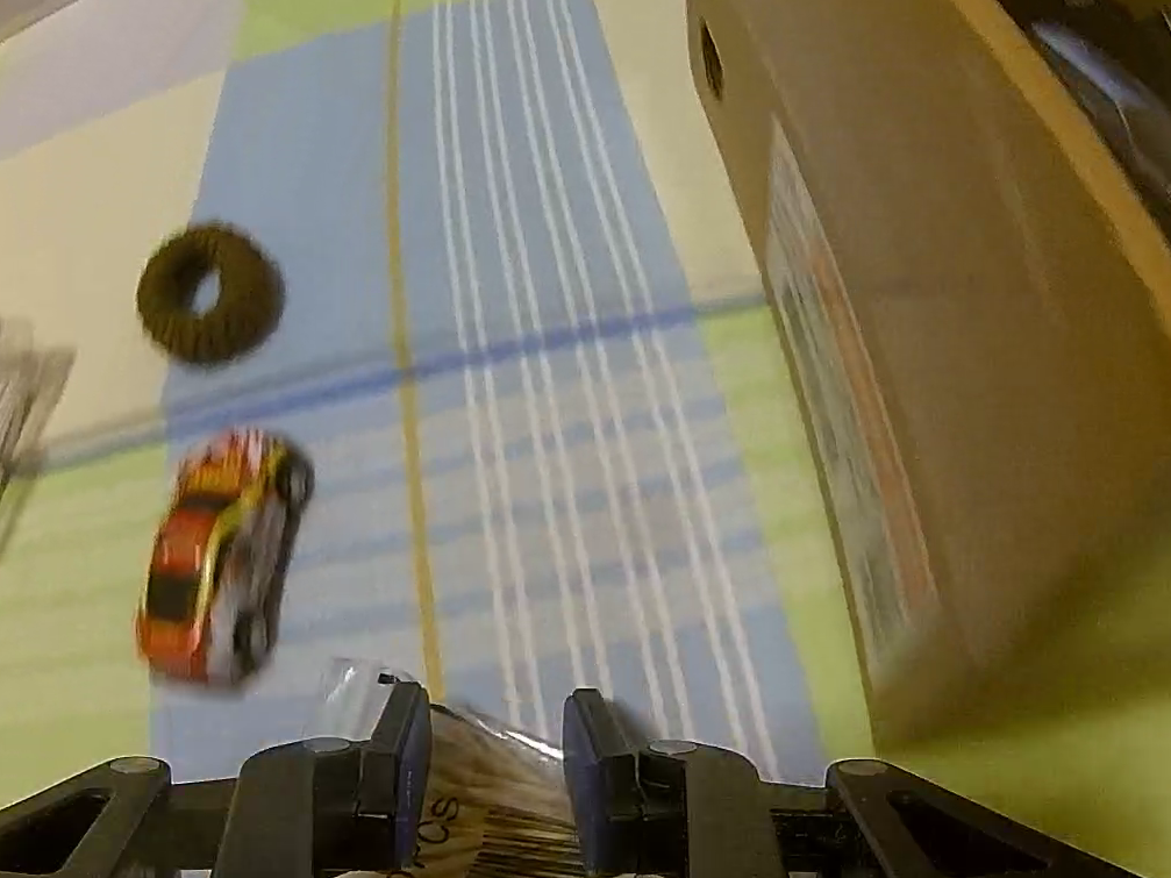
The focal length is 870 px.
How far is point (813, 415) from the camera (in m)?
0.17
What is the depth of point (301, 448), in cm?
20.5
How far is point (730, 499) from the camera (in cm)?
17.8
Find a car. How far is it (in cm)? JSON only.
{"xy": [226, 534], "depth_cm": 18.1}
